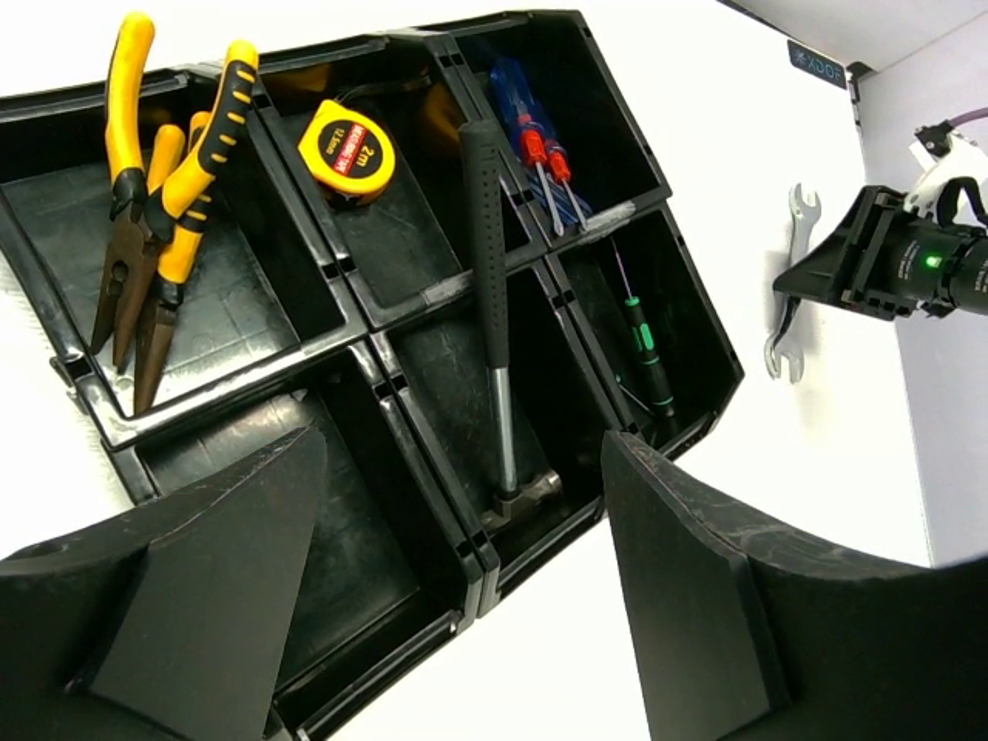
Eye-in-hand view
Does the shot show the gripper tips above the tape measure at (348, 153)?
no
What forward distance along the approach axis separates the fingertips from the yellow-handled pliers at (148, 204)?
approximately 15.5 cm
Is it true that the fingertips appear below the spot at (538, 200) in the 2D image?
yes
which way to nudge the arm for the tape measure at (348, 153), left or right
left
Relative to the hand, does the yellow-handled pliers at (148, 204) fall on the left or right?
left
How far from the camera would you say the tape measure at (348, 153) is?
approximately 36.6 cm
